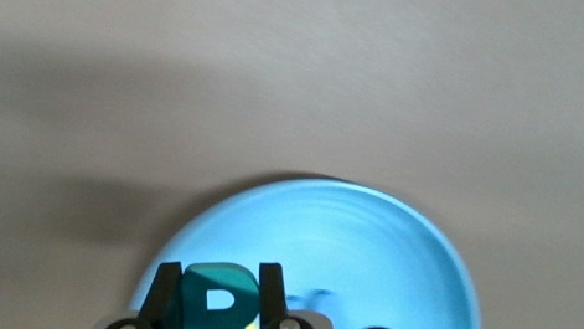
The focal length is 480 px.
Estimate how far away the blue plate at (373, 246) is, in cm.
27.0
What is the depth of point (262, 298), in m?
0.133
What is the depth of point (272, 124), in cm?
27.2
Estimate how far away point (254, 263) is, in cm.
27.2
